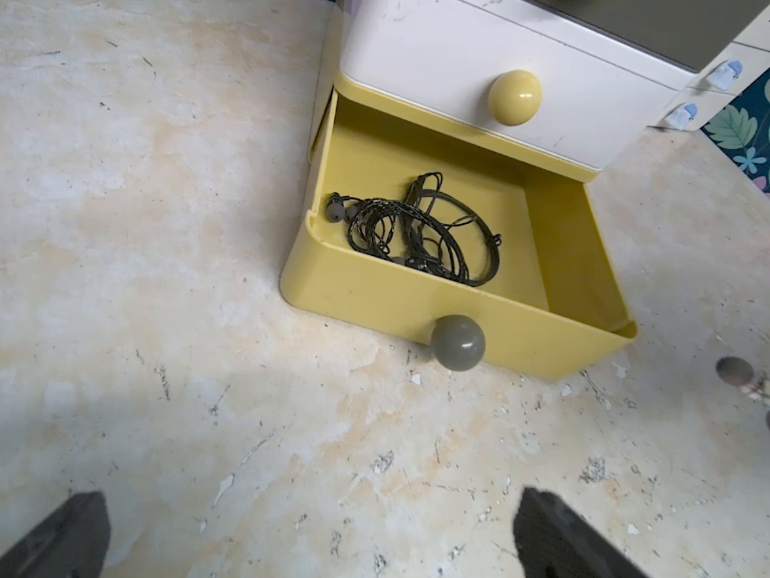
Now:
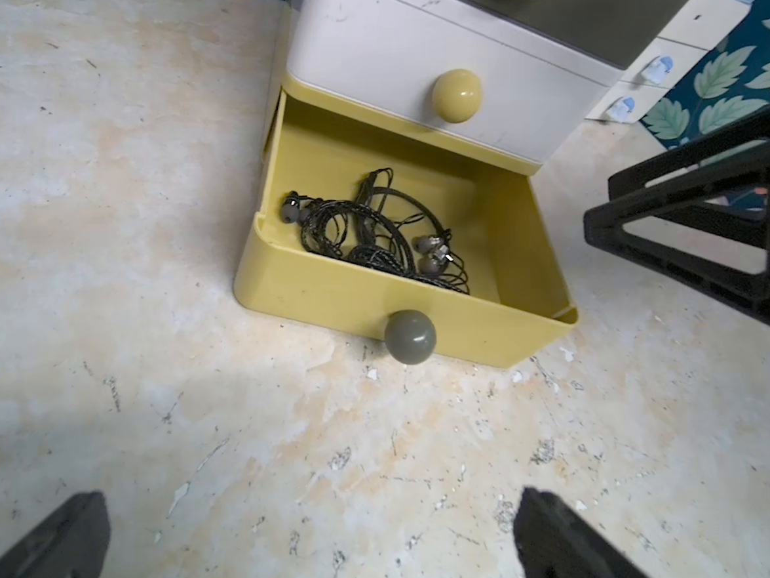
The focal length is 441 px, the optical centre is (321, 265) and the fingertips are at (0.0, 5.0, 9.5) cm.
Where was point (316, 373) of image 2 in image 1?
[359, 374]
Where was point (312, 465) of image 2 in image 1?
[354, 466]
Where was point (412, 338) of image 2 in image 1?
[459, 344]
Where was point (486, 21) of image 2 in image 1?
[549, 21]
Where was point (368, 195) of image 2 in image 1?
[417, 197]
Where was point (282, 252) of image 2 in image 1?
[331, 250]
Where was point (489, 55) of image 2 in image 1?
[551, 56]
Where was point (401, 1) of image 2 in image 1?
[461, 0]
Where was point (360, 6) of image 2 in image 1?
[418, 6]
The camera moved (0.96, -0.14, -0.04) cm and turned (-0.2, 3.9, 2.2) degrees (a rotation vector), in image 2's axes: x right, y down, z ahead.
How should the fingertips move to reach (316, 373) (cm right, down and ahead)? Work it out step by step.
Same point in image 1: (359, 374)
Lens distortion: small
With the camera's turn undone = (359, 374) rotated by (0.2, -3.9, -2.2) degrees = (333, 371)
Disparity in x = 333 - 316 = 17 px
Pixels from centre = 333 - 321 = 12 px
Depth = (focal length * move right - pixels from centre * move ahead) / disparity = (441 * 0.96 - 12 * (-0.04)) / 17 = (423.36 - (-0.48)) / 17 = 423.84 / 17 = 24.9 cm
Right of the camera ~ -0.3 cm
Down from the camera ~ 5.7 cm
Offset = (right, down, depth) - fingertips = (-0.3, 5.7, 24.9) - (0.0, 5.0, 9.5) = (-0.3, 0.7, 15.4) cm
Between the fingers? no
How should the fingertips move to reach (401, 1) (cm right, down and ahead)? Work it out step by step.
Same point in image 1: (461, 0)
Lens distortion: small
With the camera's turn undone = (461, 0) rotated by (0.2, -3.9, -2.2) degrees = (419, -2)
Disparity in x = 419 - 401 = 18 px
Pixels from centre = 419 - 321 = 98 px
Depth = (focal length * move right - pixels from centre * move ahead) / disparity = (441 * 0.96 - 98 * (-0.04)) / 18 = (423.36 - (-3.92)) / 18 = 427.28 / 18 = 23.7 cm
Right of the camera ~ 4.4 cm
Down from the camera ~ -13.3 cm
Offset = (right, down, depth) - fingertips = (4.4, -13.3, 23.7) - (0.0, 5.0, 9.5) = (4.4, -18.3, 14.2) cm
Between the fingers? no
